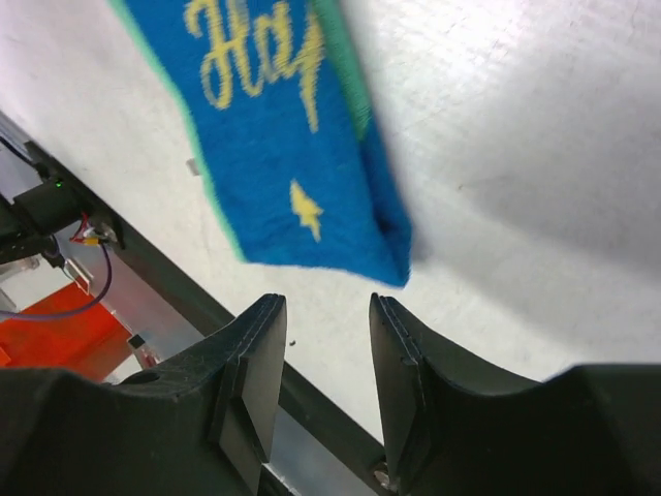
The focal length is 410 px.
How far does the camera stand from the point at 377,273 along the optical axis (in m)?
0.207

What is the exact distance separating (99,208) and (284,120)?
418mm

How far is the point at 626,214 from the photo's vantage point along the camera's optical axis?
13.0cm

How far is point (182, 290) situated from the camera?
0.497m

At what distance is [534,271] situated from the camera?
0.540ft

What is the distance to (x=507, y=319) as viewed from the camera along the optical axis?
0.619 ft

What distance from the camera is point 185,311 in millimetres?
547

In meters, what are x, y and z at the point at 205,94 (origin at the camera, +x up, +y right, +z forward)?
(0.082, -0.066, 0.217)

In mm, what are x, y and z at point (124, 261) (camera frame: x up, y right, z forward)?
(-23, -306, 606)

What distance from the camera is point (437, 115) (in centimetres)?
15.3

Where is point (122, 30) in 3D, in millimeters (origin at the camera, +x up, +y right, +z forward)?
(138, -132, 257)

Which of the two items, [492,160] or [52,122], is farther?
[52,122]

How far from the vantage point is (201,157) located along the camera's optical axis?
0.252 meters

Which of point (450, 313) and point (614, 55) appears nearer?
point (614, 55)

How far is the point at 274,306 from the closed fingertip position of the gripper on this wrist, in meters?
0.028

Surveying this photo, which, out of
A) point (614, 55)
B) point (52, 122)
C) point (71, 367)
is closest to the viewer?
point (614, 55)

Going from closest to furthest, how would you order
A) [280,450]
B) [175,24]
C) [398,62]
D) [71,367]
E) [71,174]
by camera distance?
[398,62] < [175,24] < [71,174] < [280,450] < [71,367]

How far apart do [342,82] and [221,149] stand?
0.099 metres

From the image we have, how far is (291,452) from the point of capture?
621 millimetres

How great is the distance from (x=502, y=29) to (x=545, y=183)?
0.053 metres

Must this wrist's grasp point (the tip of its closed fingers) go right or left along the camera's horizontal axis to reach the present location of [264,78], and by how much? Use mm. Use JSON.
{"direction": "left", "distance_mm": 26}

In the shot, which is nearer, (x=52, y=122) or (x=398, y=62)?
(x=398, y=62)

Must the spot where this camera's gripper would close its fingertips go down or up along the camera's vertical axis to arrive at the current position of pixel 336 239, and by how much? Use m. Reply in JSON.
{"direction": "up", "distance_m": 0.023}

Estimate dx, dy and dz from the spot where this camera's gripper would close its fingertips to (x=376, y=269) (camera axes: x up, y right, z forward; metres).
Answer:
(0.007, 0.027, 0.056)

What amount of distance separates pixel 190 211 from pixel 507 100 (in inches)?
10.98

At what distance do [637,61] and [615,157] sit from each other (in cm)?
2.8

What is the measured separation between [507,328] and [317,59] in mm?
147
